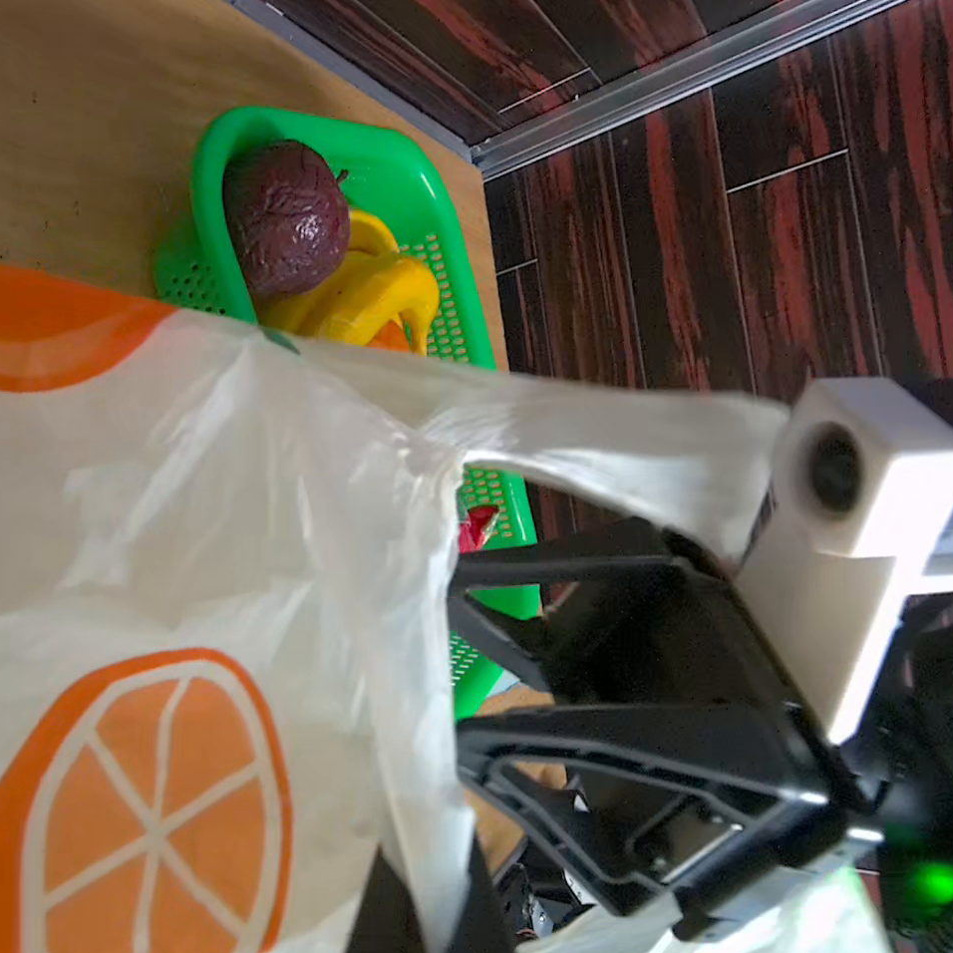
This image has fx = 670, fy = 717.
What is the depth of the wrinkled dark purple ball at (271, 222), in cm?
35.4
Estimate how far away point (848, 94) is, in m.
0.652
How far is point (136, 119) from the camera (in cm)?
40.9
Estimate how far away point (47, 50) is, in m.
0.367
